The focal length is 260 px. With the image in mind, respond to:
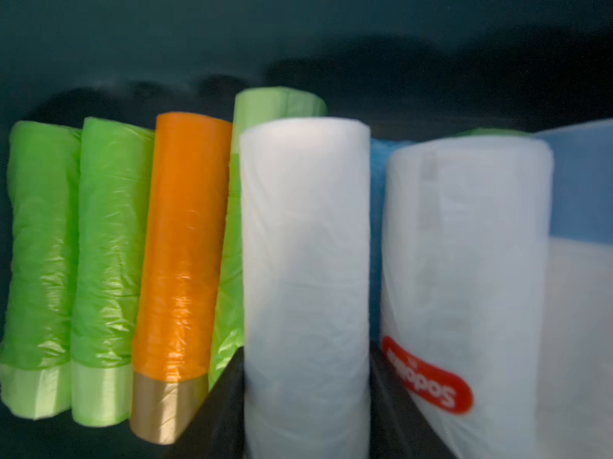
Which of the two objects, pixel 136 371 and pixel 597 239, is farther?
pixel 136 371

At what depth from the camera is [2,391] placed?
13.0cm

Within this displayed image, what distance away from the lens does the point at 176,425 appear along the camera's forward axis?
12.0 cm

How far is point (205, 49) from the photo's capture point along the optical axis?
0.412ft

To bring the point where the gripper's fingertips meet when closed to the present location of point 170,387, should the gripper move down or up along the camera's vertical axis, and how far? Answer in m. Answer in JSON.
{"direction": "down", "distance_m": 0.021}

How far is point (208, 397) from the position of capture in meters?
0.07

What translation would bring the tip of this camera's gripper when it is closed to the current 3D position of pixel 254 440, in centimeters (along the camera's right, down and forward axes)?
(-1.5, 0.7, -2.3)

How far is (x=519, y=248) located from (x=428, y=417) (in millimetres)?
46

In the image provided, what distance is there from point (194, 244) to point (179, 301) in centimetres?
2.6

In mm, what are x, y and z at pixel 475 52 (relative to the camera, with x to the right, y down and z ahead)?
(75, -73, 115)

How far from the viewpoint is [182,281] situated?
0.388 feet

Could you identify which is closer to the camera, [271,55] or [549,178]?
[549,178]

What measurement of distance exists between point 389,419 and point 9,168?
0.647 ft

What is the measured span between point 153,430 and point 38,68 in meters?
0.18

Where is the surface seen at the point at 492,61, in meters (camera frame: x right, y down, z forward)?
(0.084, -0.071, 0.118)

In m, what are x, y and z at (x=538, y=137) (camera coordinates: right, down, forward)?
(0.066, -0.025, 0.076)

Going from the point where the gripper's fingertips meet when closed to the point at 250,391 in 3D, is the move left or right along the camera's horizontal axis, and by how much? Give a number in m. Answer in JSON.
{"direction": "left", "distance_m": 0.017}

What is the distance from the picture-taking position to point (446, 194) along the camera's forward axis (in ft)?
0.22

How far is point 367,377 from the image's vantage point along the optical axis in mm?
75

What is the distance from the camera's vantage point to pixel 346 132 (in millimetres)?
67

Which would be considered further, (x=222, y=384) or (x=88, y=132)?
(x=88, y=132)

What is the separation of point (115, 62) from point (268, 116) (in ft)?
0.35

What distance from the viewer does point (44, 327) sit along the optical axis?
13.0 centimetres

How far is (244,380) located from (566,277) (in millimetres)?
92

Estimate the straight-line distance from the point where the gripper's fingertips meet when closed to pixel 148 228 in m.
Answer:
0.10
